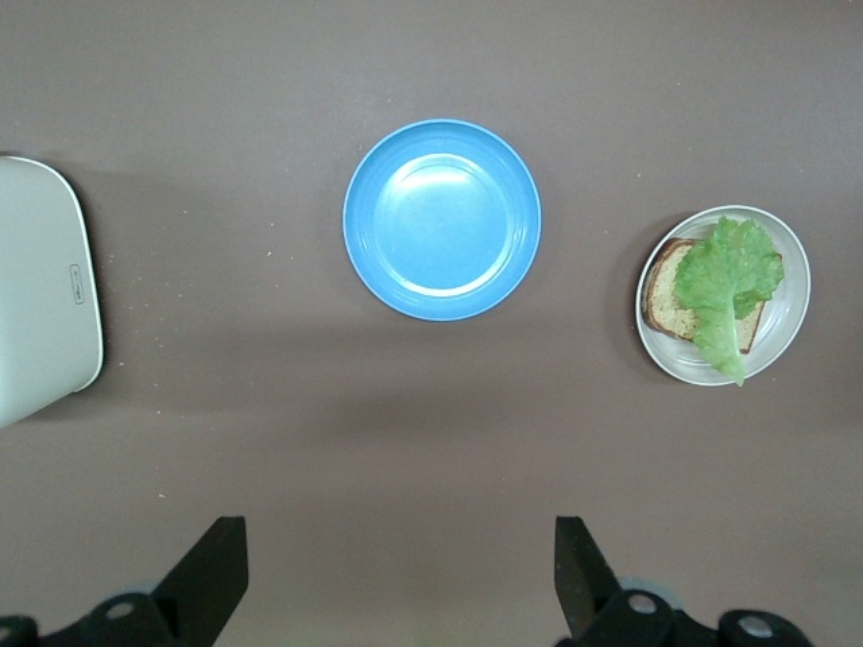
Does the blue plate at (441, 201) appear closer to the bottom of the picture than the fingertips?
No.

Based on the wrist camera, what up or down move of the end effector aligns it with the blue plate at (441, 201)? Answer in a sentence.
Relative to where the jaws point in the wrist view, the blue plate is 16.0 centimetres up.

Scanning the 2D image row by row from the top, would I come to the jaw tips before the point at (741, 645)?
Yes.

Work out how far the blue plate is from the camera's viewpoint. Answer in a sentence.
The blue plate sits 53.5 centimetres from the camera.

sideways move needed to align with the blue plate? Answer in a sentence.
The arm's lateral step to align the jaws with the blue plate is 1.5 centimetres right.

